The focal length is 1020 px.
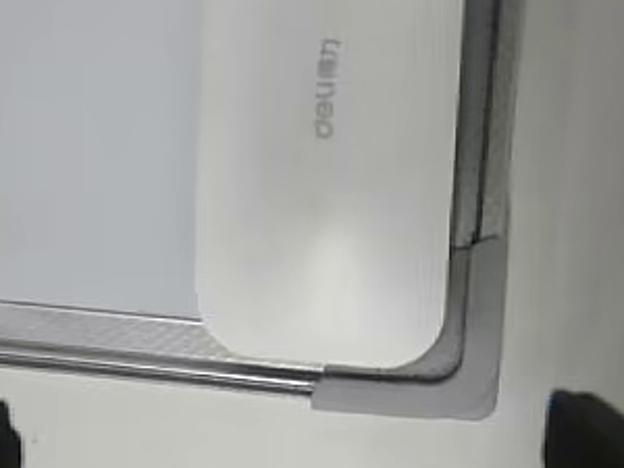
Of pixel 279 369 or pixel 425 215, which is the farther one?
pixel 279 369

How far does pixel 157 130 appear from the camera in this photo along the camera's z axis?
0.282m

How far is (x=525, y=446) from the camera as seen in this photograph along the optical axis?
27.6cm

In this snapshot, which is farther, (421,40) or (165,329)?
(165,329)

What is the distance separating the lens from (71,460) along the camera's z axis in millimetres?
297

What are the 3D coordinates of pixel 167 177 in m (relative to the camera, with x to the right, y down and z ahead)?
(-0.040, -0.016, 0.282)

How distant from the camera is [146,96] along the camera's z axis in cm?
28.2

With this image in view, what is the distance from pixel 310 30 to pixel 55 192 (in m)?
0.087

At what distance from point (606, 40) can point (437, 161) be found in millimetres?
60

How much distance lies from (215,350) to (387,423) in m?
0.052

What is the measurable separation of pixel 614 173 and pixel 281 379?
0.104 m

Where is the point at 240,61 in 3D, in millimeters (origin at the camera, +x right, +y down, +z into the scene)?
(-19, -45, 266)

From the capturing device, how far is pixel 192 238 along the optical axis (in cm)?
28.1

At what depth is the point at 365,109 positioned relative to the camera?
25.4 cm

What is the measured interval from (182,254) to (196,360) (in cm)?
3.0

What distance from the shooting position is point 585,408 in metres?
0.115

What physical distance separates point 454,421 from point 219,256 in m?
0.080

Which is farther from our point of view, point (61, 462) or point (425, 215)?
point (61, 462)

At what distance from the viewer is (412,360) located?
250mm

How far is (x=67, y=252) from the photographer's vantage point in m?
0.287

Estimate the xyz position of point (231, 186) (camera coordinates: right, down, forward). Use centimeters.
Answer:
(-2.1, -1.2, 26.1)
